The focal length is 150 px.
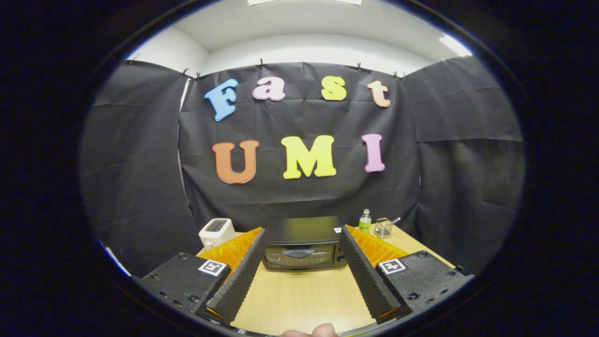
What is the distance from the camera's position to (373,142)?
3.259 ft

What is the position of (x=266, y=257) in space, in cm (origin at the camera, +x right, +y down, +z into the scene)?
(-13.8, 37.4, 46.2)

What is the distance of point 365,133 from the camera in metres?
1.001

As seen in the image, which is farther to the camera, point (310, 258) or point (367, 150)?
point (367, 150)

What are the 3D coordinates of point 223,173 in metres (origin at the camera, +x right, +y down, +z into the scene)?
(-0.515, 0.020, 0.876)

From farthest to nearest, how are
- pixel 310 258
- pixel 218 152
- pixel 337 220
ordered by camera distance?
pixel 218 152 > pixel 337 220 > pixel 310 258

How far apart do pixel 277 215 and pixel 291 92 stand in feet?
3.190

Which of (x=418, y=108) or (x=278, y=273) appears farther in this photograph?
(x=418, y=108)

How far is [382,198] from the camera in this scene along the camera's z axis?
100.6 cm

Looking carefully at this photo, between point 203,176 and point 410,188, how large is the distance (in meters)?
1.552

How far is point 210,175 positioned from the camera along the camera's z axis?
857 mm

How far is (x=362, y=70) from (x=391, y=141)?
2.627ft

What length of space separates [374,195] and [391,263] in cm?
105.9

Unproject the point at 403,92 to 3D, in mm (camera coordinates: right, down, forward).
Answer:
(928, -830, 971)

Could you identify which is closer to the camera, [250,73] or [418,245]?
[418,245]

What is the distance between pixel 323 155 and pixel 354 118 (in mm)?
405

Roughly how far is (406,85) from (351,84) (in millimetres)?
607

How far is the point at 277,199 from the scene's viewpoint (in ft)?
3.073

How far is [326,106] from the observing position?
974mm

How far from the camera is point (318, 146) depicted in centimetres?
97.9

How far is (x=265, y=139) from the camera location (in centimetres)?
92.9

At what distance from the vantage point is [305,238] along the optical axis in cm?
49.0

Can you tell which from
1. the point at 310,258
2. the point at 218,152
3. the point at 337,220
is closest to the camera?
the point at 310,258
